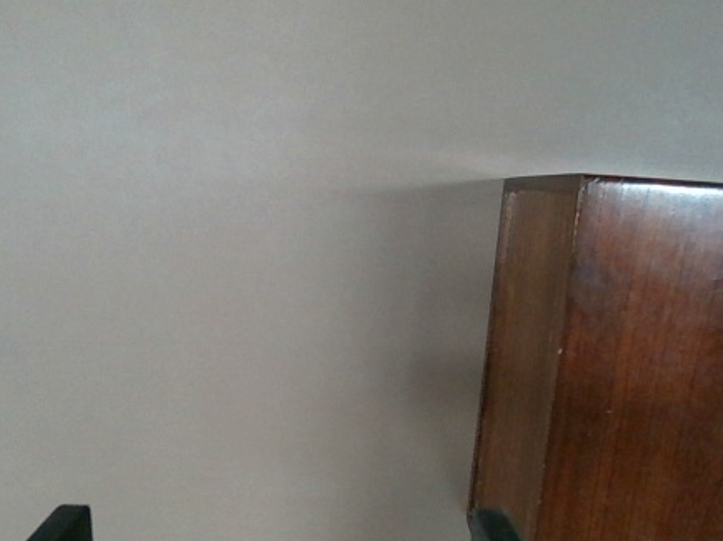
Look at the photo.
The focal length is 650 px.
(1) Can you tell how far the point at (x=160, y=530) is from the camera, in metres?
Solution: 0.673 m
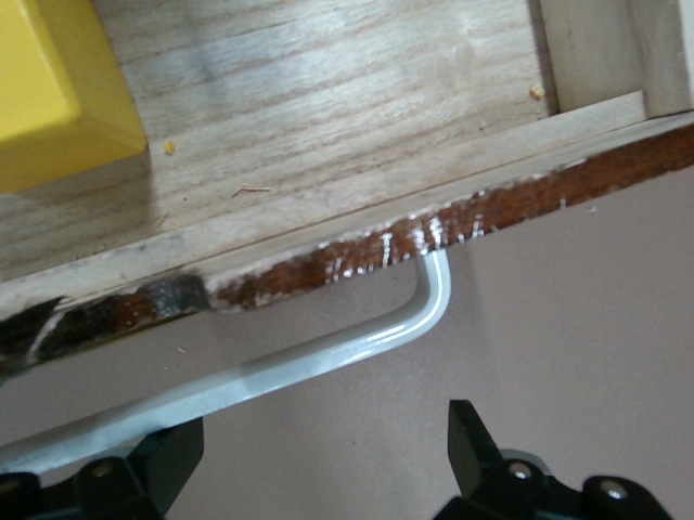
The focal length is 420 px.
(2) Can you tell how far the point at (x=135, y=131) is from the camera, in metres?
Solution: 0.127 m
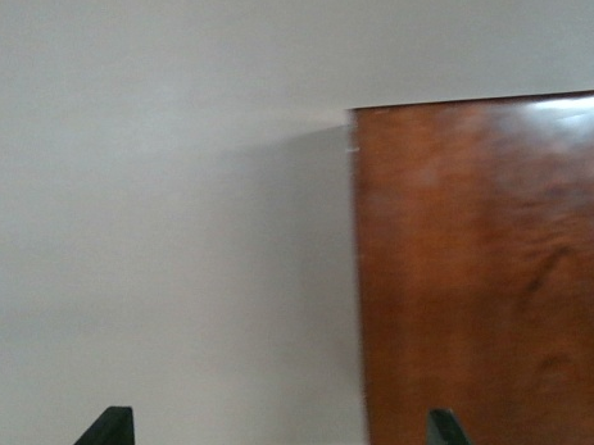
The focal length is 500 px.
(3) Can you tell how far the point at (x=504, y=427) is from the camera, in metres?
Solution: 0.399 m
